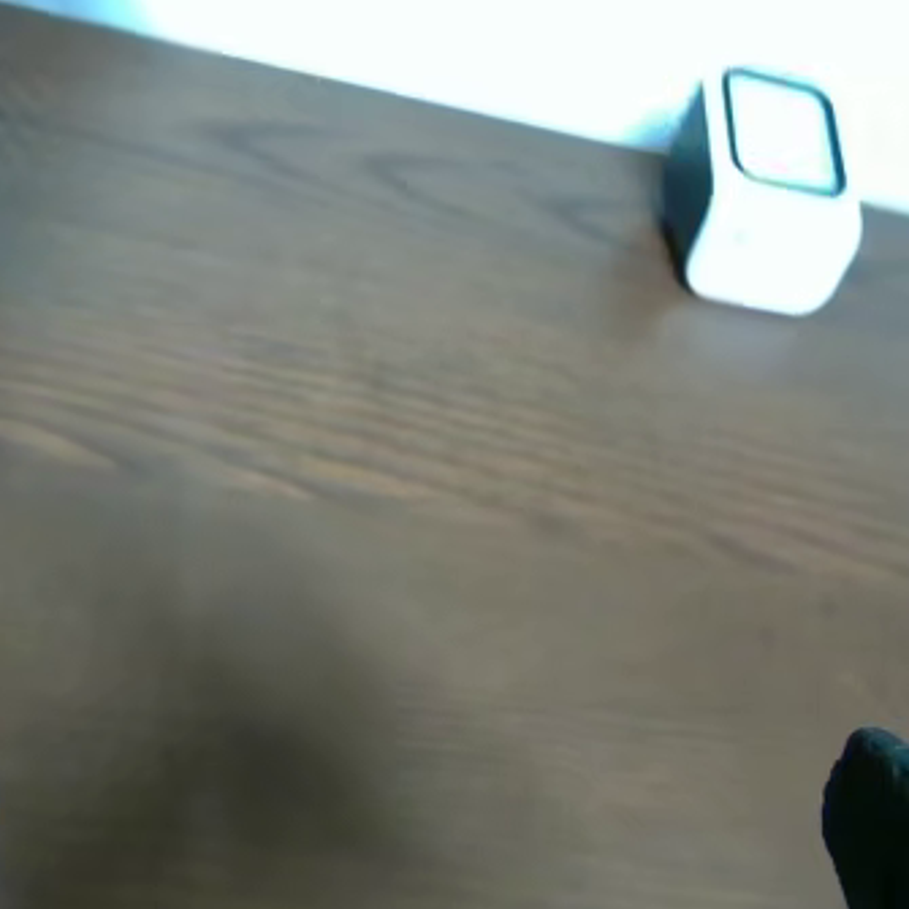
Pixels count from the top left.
will need to grip the white barcode scanner, how wide is it
Roughly is fine. Reply in plain English.
Best guess: 11 cm.
What's the distance from my viewpoint to the white barcode scanner? Roughly is fine. Reply in plain English.
46 cm, roughly.
